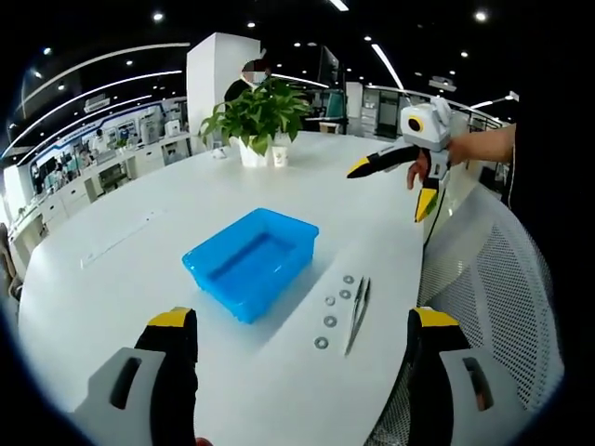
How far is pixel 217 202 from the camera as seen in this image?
1.549ft

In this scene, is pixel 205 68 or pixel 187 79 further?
pixel 187 79

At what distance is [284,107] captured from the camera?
1.863 ft

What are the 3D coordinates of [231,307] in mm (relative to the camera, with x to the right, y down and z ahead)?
(-73, 86, 183)

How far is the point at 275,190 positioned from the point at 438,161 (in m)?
0.407

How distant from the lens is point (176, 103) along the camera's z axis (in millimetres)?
3589

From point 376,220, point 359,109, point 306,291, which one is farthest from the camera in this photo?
point 359,109

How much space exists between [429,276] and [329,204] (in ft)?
0.903

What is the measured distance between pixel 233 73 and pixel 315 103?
3587mm

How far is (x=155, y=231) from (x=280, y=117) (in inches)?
20.08

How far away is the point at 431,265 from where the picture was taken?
0.302 meters

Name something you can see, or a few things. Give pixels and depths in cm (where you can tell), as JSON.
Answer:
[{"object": "mesh chair", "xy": [494, 280]}, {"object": "container", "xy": [275, 287], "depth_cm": 23.0}]

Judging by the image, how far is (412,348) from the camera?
0.067 metres

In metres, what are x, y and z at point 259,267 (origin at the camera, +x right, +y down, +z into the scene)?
(-0.062, 0.064, 0.287)

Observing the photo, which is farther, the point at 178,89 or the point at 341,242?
the point at 178,89

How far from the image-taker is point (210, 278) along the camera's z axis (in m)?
0.259

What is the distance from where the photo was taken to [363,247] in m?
0.330

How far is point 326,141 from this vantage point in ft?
4.145
